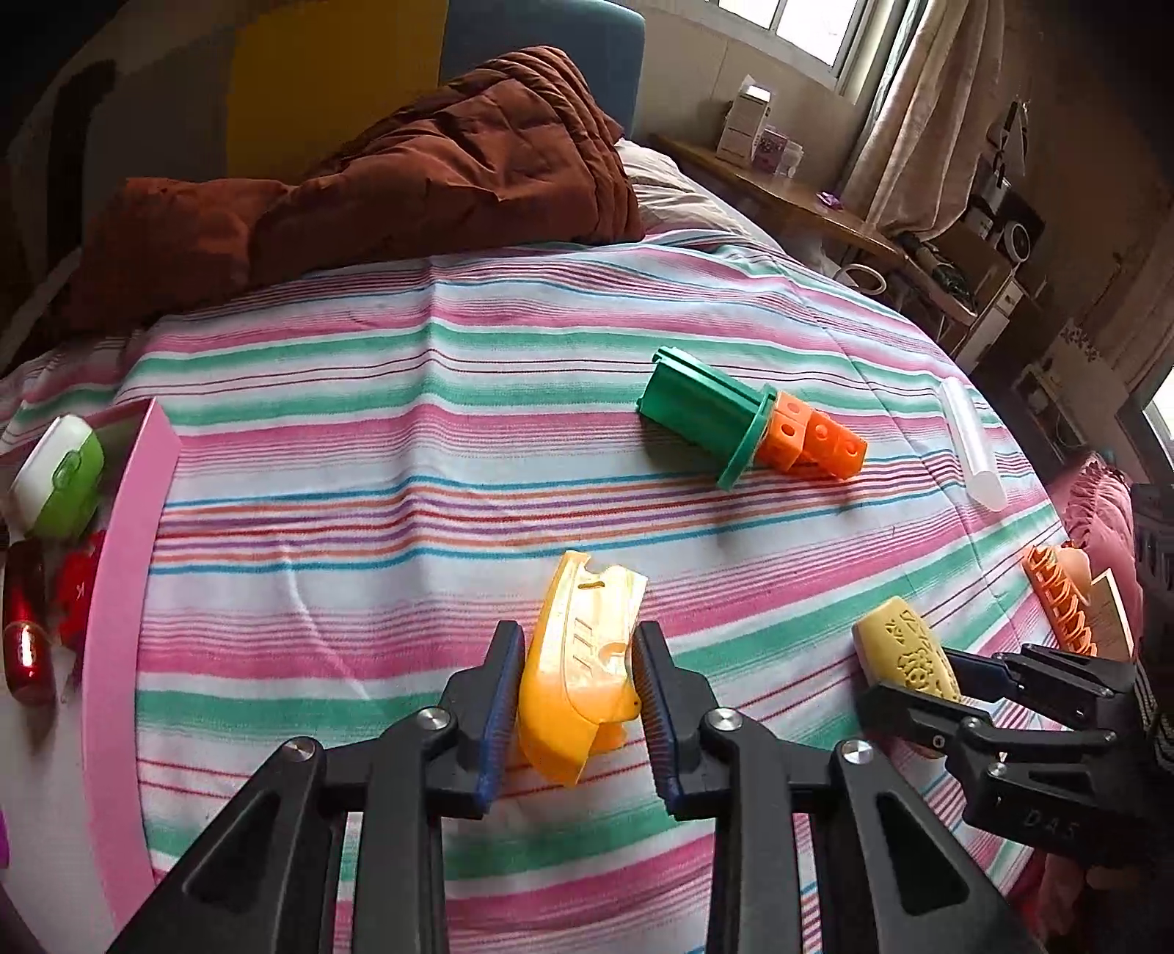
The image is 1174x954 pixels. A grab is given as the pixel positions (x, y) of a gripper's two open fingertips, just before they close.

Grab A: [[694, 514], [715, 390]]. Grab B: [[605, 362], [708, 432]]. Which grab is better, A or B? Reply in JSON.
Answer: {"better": "A", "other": "finger_hits_object"}

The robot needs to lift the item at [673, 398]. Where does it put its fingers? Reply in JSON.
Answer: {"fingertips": [[614, 384], [762, 473]]}

